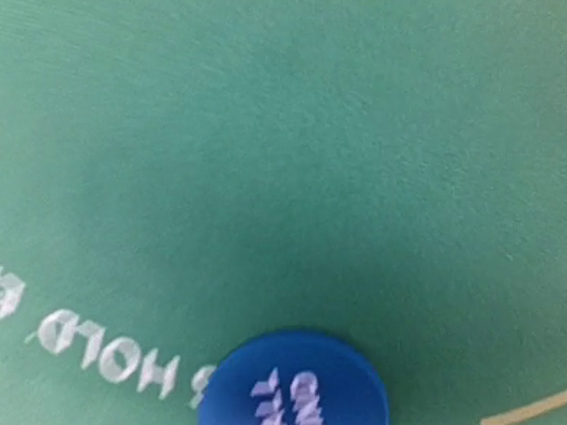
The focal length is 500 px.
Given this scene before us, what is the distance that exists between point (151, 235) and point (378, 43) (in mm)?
74

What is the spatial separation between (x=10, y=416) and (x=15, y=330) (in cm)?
2.8

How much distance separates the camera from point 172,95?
119 millimetres

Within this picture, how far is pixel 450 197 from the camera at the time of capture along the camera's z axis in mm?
119

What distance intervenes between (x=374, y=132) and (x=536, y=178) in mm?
45

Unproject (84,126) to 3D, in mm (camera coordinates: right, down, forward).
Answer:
(-51, -22, 120)

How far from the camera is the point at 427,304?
120mm

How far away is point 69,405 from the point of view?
0.406 ft

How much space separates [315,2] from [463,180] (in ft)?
0.192

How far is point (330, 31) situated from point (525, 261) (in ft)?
0.255

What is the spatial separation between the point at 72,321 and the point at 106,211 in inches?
1.22

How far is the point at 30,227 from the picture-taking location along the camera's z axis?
0.399 ft

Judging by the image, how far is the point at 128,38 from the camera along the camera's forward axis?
0.389ft

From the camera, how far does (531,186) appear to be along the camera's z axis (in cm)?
11.8

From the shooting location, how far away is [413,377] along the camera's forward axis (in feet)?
0.398

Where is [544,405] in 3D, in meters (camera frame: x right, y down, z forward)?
(0.074, 0.055, 0.121)

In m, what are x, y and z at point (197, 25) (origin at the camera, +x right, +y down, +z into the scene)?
(-0.022, -0.047, 0.118)

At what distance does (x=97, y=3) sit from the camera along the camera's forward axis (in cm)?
11.8
